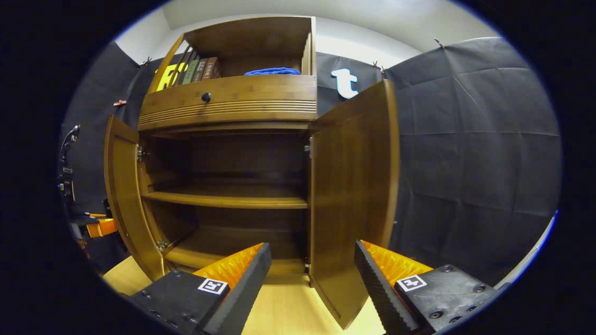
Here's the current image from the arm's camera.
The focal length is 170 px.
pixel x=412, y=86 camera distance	33.0 inches
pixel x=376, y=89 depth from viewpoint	5.9 inches
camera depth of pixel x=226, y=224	30.9 inches
